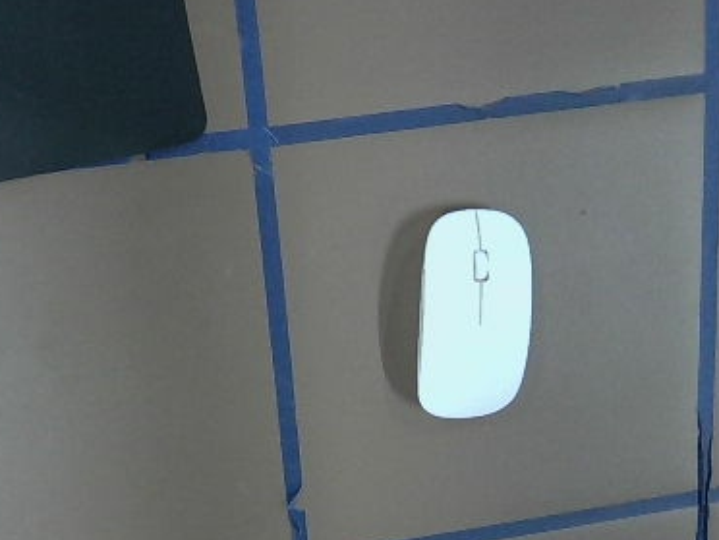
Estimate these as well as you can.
Query: Looking at the picture, what's the actual width of the mouse? Measure in cm. Digits only.
Result: 5.9
Query: how long is the mouse actually, not in the image
Measure in cm. Digits only.
Result: 11.1
Query: Camera distance of the mouse? Measure in cm. Digits only.
Result: 46.3
